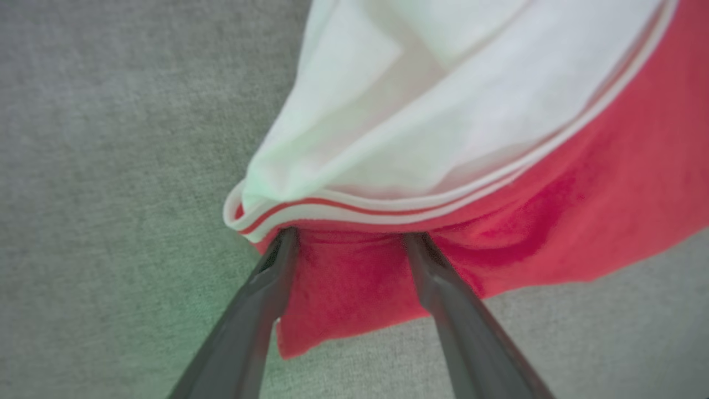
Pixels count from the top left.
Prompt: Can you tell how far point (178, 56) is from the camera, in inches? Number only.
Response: 3.4

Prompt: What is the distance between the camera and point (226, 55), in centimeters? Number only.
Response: 8.8

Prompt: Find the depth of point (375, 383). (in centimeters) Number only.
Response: 11.3

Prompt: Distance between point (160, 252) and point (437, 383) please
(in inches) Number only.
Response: 4.9

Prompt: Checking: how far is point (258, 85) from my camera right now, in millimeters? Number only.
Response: 90

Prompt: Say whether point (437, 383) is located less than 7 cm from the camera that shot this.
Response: no

